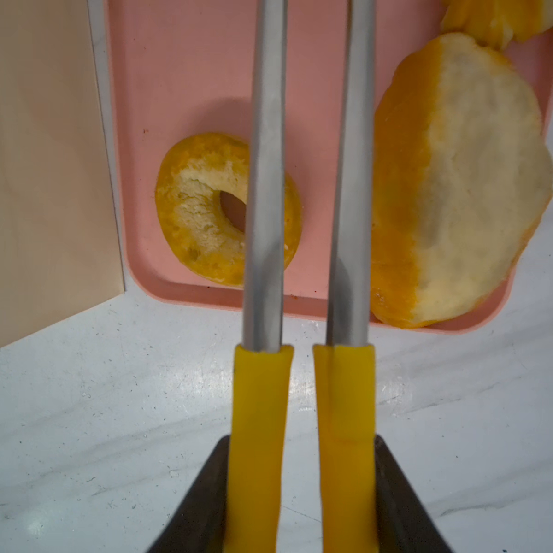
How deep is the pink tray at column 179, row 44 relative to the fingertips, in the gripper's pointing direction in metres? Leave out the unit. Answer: 0.180
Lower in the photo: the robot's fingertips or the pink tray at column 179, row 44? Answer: the robot's fingertips
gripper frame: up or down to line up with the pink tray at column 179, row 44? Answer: up
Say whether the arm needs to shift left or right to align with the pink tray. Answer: left
